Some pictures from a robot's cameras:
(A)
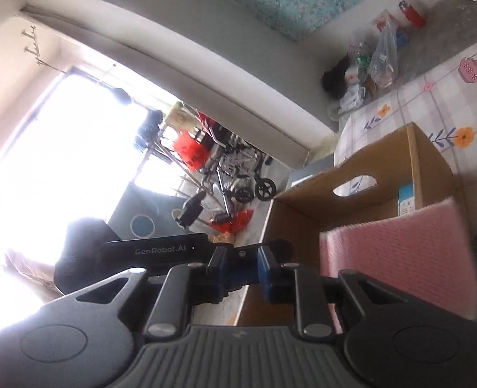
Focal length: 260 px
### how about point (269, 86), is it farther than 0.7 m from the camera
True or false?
True

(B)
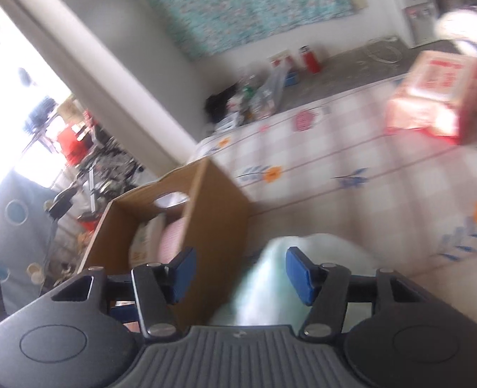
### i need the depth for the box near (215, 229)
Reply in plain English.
Seen from the camera, the box near (215, 229) lies at a depth of 0.36 m.

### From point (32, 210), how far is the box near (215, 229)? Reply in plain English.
The Euclidean distance from point (32, 210) to the box near (215, 229) measures 2.64 m.

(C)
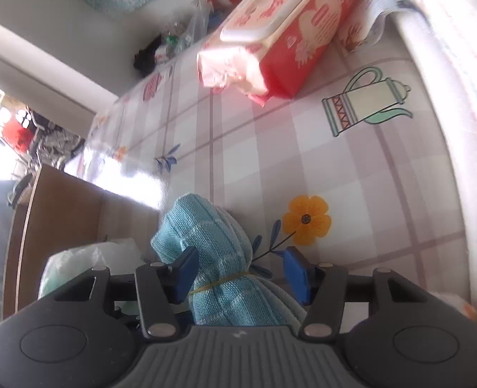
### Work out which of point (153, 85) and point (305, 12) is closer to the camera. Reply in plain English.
For point (153, 85) versus point (305, 12), closer to the camera is point (305, 12).

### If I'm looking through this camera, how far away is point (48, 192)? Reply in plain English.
Point (48, 192) is at a depth of 0.33 m.

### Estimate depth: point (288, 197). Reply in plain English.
The photo places point (288, 197) at a depth of 0.21 m.

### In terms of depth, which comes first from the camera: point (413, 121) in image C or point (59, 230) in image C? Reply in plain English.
Measured from the camera, the closer of point (413, 121) in image C and point (59, 230) in image C is point (413, 121) in image C.

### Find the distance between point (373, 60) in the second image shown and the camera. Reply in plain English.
The distance from the camera to point (373, 60) in the second image shown is 1.33 m.

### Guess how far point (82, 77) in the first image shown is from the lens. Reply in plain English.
The range from the camera to point (82, 77) in the first image shown is 2.65 m.

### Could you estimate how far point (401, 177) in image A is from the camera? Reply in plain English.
Point (401, 177) in image A has a depth from the camera of 0.32 m.

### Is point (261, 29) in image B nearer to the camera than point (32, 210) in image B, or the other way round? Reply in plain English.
Between point (32, 210) in image B and point (261, 29) in image B, the lens is nearest to point (261, 29) in image B.

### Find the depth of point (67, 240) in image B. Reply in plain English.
The z-distance from the camera to point (67, 240) in image B is 2.29 m.

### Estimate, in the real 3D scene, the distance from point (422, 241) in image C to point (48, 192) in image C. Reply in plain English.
Between point (422, 241) in image C and point (48, 192) in image C, the distance is 0.45 m.

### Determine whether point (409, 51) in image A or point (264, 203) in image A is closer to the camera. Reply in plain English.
Between point (409, 51) in image A and point (264, 203) in image A, the one more in the foreground is point (409, 51) in image A.

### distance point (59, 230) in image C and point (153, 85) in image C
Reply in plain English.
From point (59, 230) in image C to point (153, 85) in image C it is 0.31 m.

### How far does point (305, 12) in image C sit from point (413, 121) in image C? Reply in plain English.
Point (413, 121) in image C and point (305, 12) in image C are 0.14 m apart.

